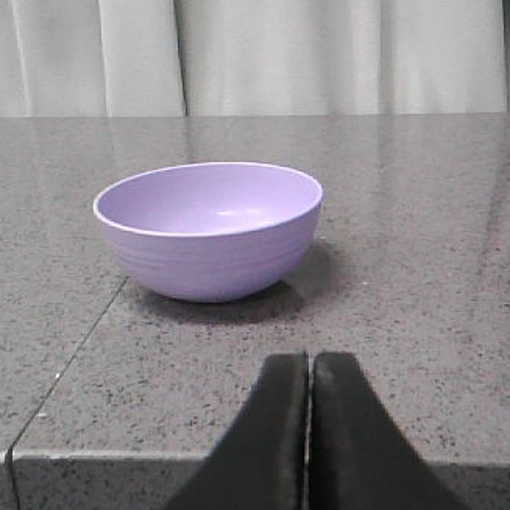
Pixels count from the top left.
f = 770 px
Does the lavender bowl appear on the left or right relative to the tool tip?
left
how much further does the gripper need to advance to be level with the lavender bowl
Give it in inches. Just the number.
10.4
